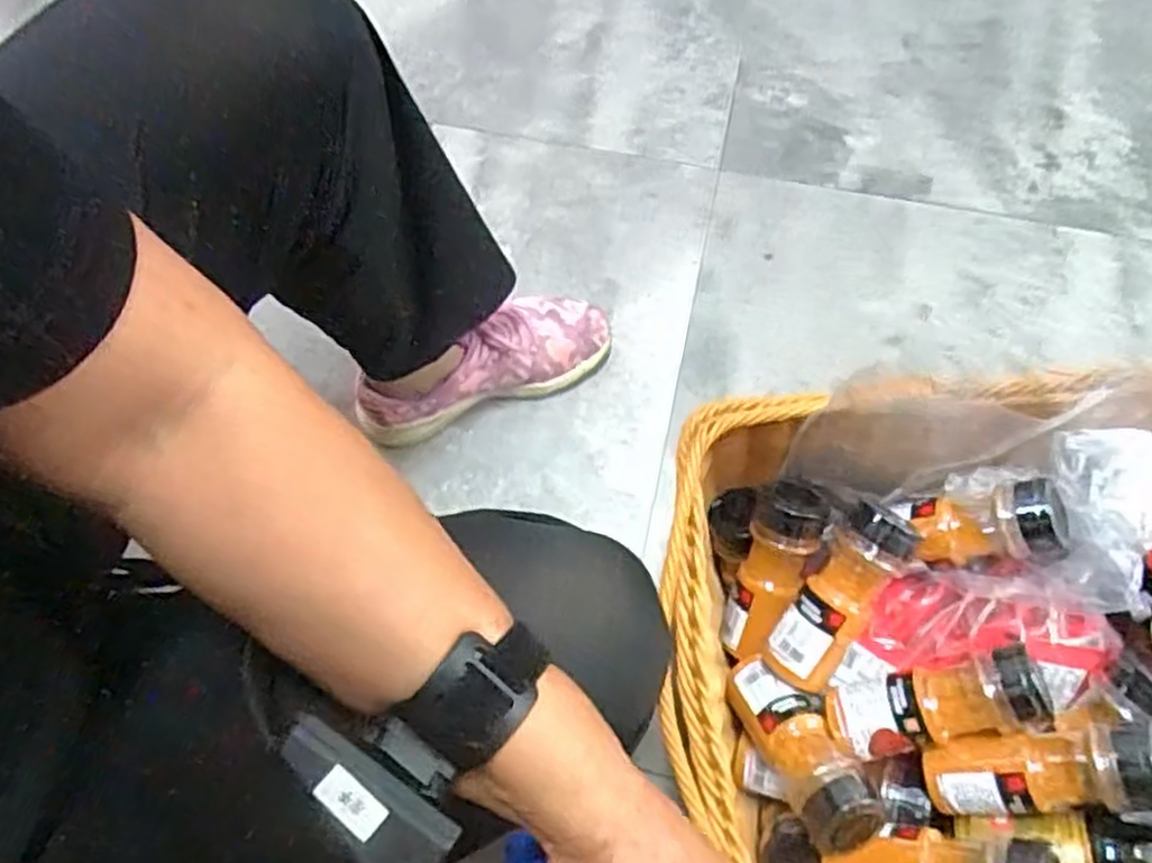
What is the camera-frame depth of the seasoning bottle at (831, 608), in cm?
54.6
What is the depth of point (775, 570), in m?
0.558
